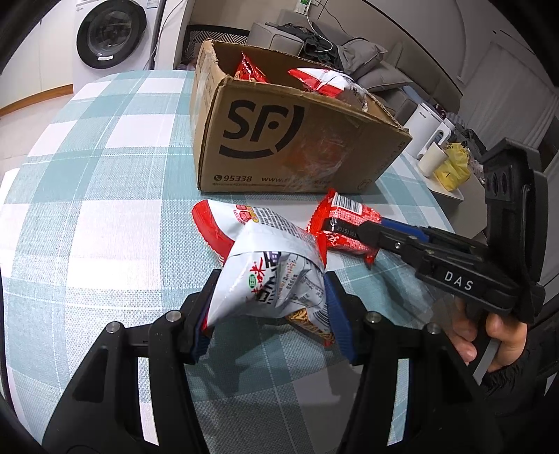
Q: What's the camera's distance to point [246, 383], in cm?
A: 10.6 centimeters
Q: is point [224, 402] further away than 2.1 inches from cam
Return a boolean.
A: true
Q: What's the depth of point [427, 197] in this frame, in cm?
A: 36.0 centimeters
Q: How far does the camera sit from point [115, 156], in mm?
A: 170 millimeters
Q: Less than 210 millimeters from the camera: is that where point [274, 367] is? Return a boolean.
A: true
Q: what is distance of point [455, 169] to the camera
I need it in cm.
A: 68.1 centimeters
